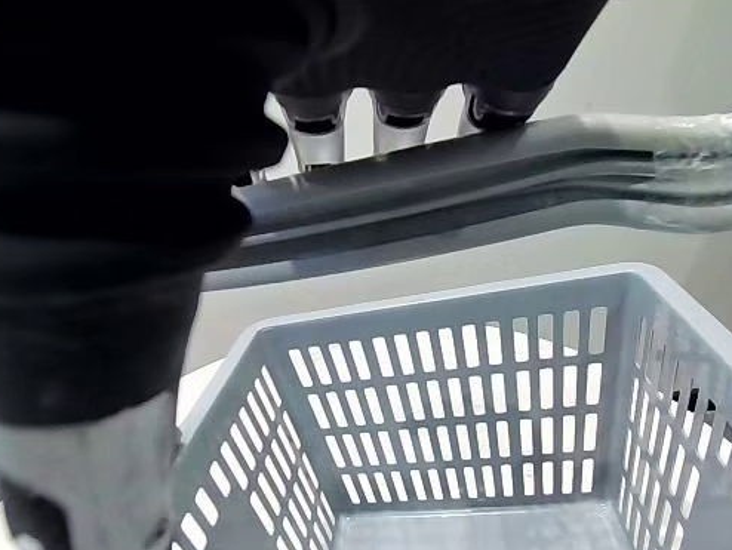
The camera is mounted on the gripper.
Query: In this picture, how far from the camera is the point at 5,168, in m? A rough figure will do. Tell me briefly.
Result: The point at 5,168 has a depth from the camera of 0.04m.
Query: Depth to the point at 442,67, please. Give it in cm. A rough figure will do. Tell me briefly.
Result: The estimated depth of the point at 442,67 from the camera is 8cm.
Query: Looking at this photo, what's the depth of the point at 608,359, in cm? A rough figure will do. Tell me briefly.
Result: In camera coordinates, the point at 608,359 has a depth of 30cm.
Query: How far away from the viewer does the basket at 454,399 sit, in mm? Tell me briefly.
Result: The camera sees the basket at 454,399 at a depth of 329mm.
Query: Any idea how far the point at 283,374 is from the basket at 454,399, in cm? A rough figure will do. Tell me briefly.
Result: The distance separating the point at 283,374 and the basket at 454,399 is roughly 13cm.
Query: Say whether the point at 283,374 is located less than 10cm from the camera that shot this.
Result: nope
